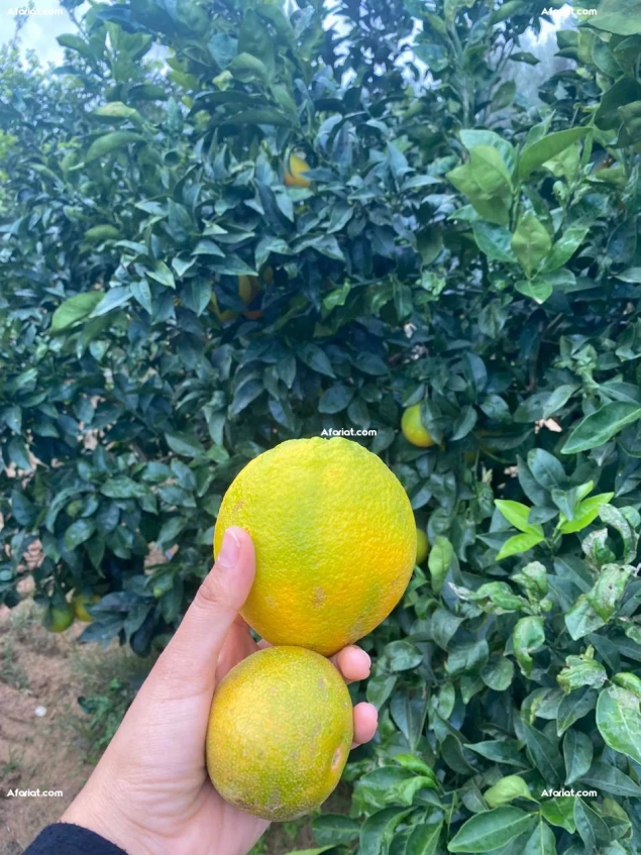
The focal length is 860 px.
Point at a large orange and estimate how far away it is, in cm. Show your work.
Location: (321, 540)
Endpoints: (309, 439), (333, 651)
Apparent size = √((333 − 309)² + (651 − 439)²) = 213 px
Actual size ≈ 9.0 cm
Depth = focal length × actual size ÷ apparent size = 860 × 9.0 ÷ 213 = 36.3 cm
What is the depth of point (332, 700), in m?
0.36
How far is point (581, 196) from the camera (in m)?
0.48
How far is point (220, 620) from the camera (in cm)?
38.5
